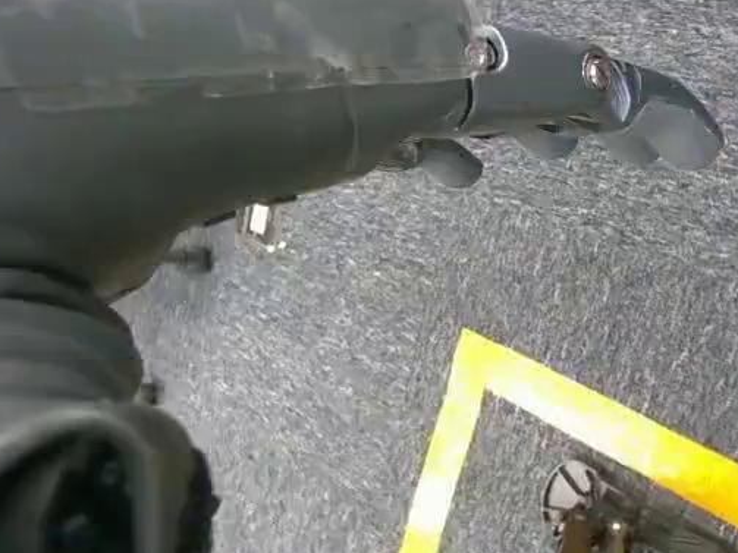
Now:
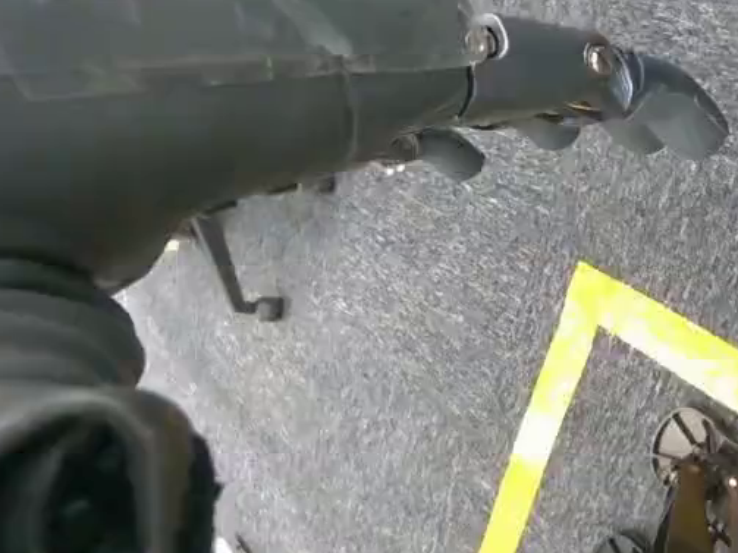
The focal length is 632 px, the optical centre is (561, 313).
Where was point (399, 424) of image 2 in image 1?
[289, 505]
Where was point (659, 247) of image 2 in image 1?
[536, 311]
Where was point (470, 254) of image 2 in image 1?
[356, 327]
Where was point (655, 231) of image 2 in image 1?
[531, 296]
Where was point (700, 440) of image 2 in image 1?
[585, 490]
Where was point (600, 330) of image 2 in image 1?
[487, 393]
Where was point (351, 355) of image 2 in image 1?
[234, 438]
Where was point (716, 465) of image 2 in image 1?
[601, 512]
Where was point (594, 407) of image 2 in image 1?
[486, 467]
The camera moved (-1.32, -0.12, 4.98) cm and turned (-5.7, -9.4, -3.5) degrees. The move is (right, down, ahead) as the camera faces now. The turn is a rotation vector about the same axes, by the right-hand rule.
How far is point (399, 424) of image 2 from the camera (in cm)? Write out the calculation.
Match in image 1: (289, 505)
Lens distortion: small
Corrected for the turn = (289, 505) rotated by (5.7, 9.4, 3.5) degrees = (401, 417)
Disparity in y = 417 - 424 = -7 px, too small to triangulate
Depth ~ 96.8 cm
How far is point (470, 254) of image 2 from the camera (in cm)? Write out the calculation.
Match in image 1: (356, 327)
Lens distortion: small
Corrected for the turn = (356, 327) rotated by (5.7, 9.4, 3.5) degrees = (467, 256)
Disparity in x = 467 - 470 = -3 px, too small to triangulate
Depth ~ 87.2 cm
